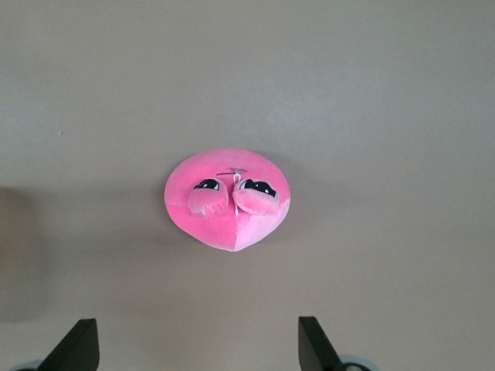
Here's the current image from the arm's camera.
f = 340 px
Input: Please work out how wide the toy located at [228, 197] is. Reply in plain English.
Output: Something like 0.159 m.
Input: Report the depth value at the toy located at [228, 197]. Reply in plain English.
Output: About 0.435 m from the camera.
